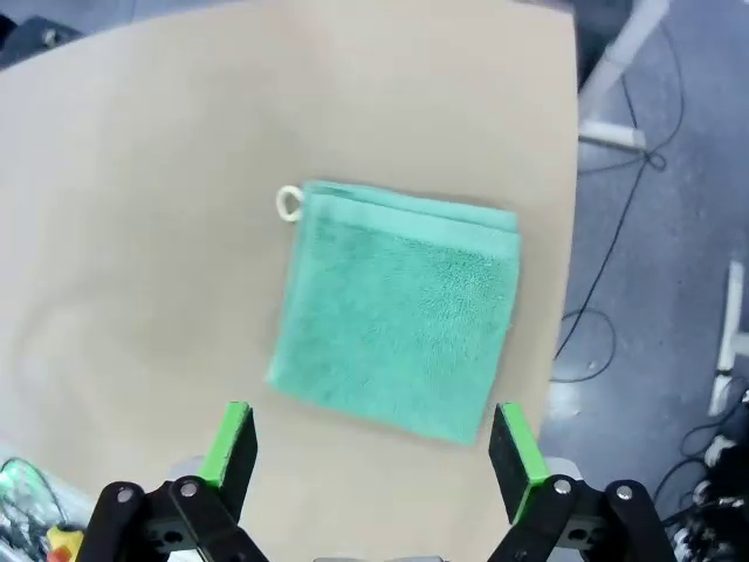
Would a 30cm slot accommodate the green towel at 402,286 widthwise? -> Yep.
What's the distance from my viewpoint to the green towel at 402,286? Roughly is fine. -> 31cm.
